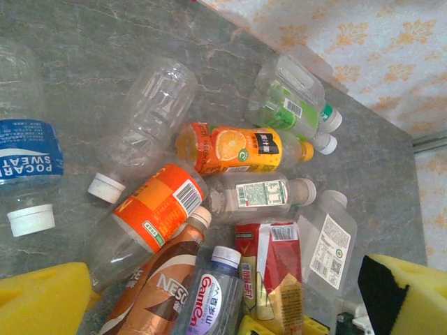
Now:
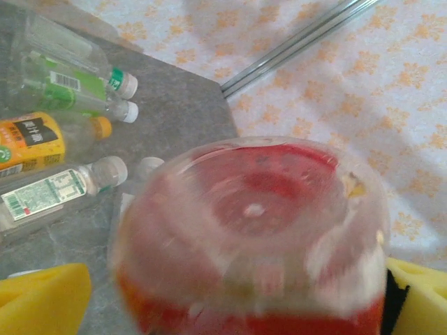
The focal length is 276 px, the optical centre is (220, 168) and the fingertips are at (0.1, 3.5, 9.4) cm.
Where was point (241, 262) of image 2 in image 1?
out of view
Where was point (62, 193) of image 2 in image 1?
[270, 198]
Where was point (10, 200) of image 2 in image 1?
[240, 191]
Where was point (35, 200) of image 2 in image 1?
[253, 197]
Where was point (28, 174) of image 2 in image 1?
[252, 175]
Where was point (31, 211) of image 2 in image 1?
[249, 204]
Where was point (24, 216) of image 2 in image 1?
[244, 206]
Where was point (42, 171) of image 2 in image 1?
[261, 175]
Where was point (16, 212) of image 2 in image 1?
[241, 201]
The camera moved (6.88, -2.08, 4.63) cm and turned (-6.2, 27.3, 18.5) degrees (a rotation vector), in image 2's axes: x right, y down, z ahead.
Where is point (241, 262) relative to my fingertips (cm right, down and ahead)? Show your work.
In image 1: out of view, so can't triangulate
Depth ~ 7.1 cm
Right of the camera = (x - centre x) * depth / focal length = (241 - 220) * 7.1 / 276 = 0.5 cm
Down from the camera = (y - centre y) * depth / focal length = (262 - 168) * 7.1 / 276 = 2.4 cm
From the fingertips = (right, down, depth) - fingertips = (0.5, 2.4, 7.1) - (0.1, 3.5, 9.4) = (0.4, -1.1, -2.3) cm
Would the fingertips close on that exact spot? no
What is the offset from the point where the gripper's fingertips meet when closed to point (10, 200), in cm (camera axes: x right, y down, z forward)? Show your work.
In image 1: (240, 191)
Lens distortion: small
With the camera's turn undone = (240, 191) rotated by (6.2, -27.3, -18.5) degrees = (106, 176)
Shift in x = 106 - 10 = 96 px
Pixels from centre = 106 - 220 = -114 px
Depth = (focal length * move right - pixels from centre * move ahead) / shift = (276 * 6.88 - (-114) * 4.63) / 96 = (1898.88 - (-527.82)) / 96 = 2426.7 / 96 = 25.3 cm
Right of the camera ~ -19.5 cm
Down from the camera ~ 3.0 cm
From the fingertips = (right, down, depth) - fingertips = (-19.5, 3.0, 25.3) - (0.1, 3.5, 9.4) = (-19.6, -0.5, 15.9) cm
Would the fingertips close on that exact spot? no
